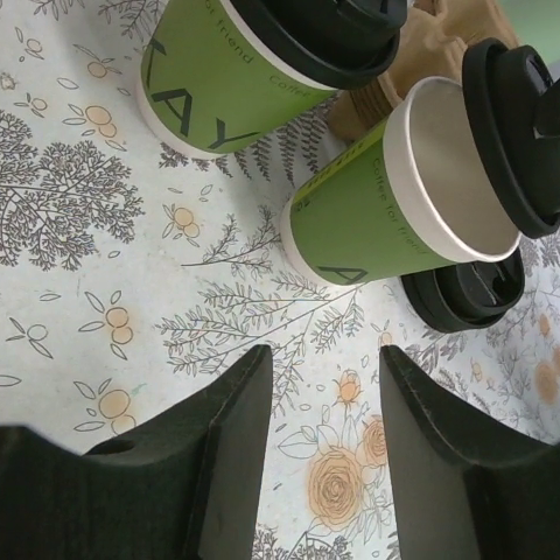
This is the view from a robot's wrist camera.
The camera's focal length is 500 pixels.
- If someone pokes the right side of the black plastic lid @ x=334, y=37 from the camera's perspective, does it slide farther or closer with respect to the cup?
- closer
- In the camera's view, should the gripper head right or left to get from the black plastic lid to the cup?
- left
